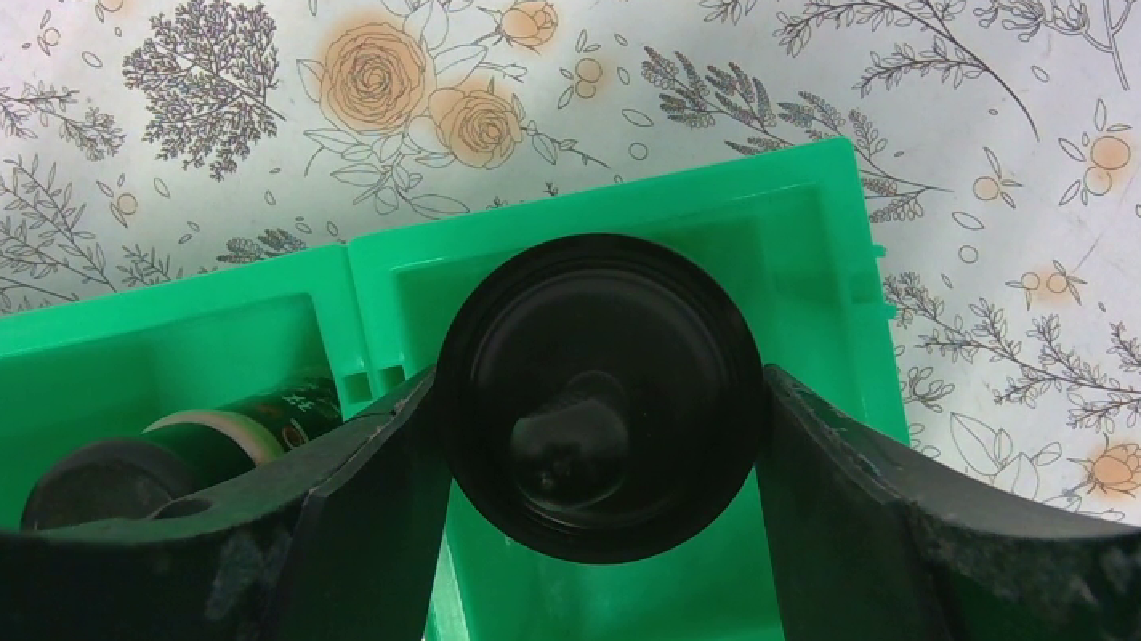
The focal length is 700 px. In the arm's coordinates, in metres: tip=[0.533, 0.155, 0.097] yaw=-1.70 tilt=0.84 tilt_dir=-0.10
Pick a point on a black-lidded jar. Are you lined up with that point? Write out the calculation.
Black-lidded jar: at (603, 345)
Spot straight below the gripper: (604, 373)
Error right in the image ≈ 0.001 m
Error up in the image ≈ 0.009 m
Image right, in the arm's axes = (cos(yaw), sin(yaw)) = (cos(-1.70), sin(-1.70)) = (-0.129, -0.992)
Image up, in the arm's axes = (-sin(yaw), cos(yaw)) = (0.992, -0.129)
Move = error right × image right + error up × image up = 0.001 × (-0.129, -0.992) + 0.009 × (0.992, -0.129) = (0.009, -0.002) m
New position = tip + move = (0.533, 0.155) + (0.009, -0.002) = (0.542, 0.153) m
Distance to move = √(0.009² + (-0.002)²) = 0.009 m
Lined up (within 0.02 m)? 0.009 < 0.02, so yes
